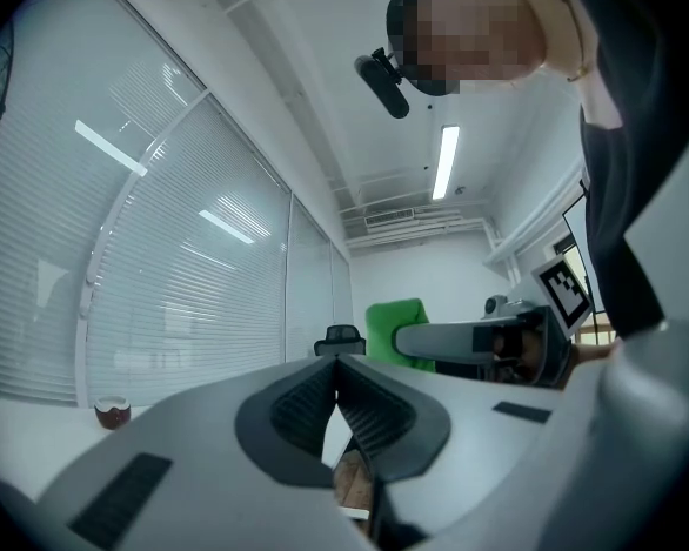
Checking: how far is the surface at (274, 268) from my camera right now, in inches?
approx. 45.5 in
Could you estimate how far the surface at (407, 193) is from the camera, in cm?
approx. 281.4 cm
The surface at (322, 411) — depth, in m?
approx. 0.092 m
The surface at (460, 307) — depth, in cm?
approx. 265.1 cm
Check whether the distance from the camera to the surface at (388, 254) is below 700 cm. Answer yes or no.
yes
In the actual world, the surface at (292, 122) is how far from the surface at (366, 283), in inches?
approx. 105.6 in
